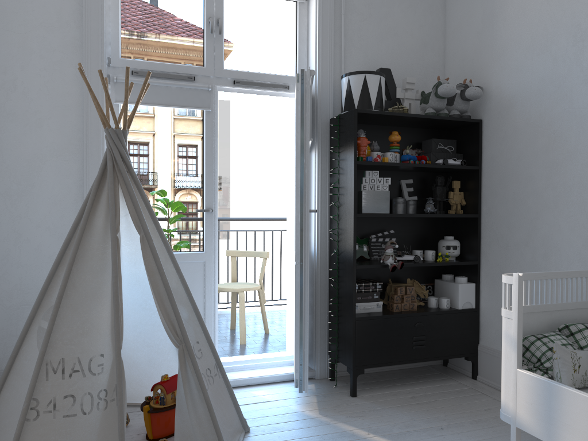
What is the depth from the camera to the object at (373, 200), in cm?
311.3
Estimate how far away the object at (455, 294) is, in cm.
337.9
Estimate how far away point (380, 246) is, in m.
3.296
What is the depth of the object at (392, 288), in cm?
334.5
